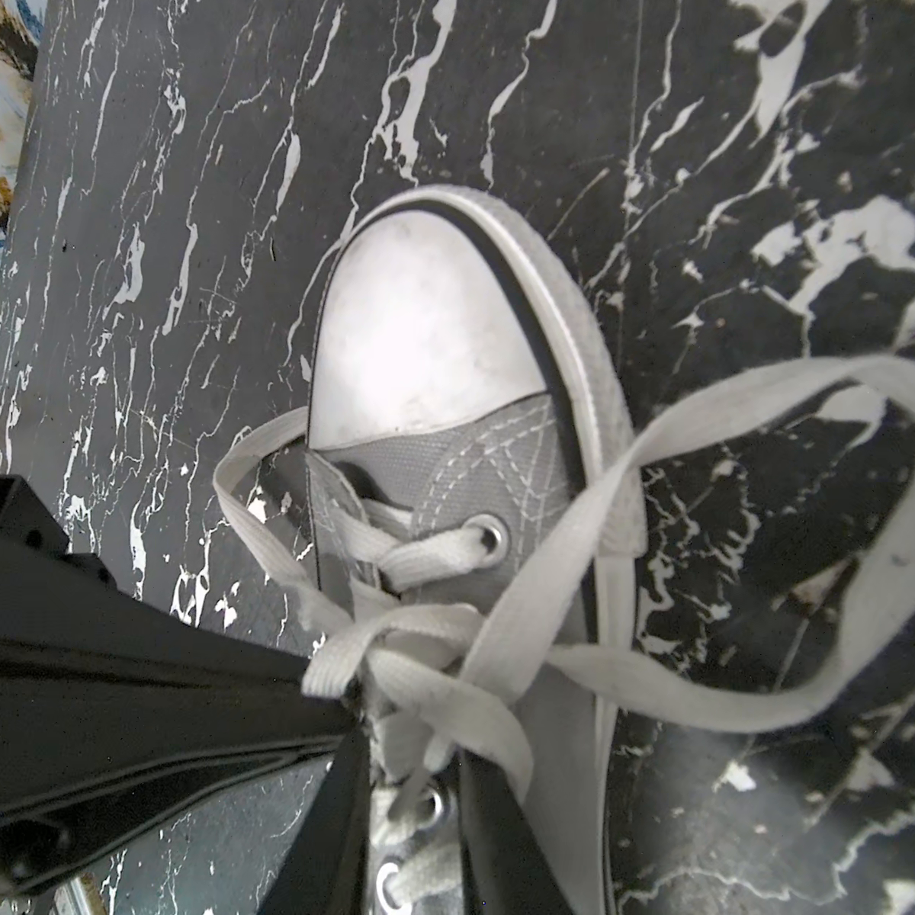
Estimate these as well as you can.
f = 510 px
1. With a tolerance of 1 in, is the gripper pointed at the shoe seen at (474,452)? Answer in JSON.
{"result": false}
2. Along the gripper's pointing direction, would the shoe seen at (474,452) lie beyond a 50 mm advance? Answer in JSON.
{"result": false}
